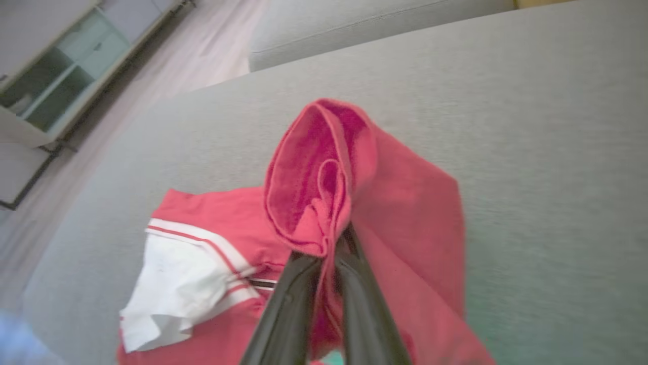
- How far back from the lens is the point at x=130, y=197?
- 36.5 centimetres.
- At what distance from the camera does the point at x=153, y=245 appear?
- 26.2 centimetres.
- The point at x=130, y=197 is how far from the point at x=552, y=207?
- 48.5 centimetres.
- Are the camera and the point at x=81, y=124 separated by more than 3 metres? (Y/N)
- N.
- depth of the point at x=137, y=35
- 202.0 centimetres.
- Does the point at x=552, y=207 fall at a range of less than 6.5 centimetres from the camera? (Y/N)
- N.
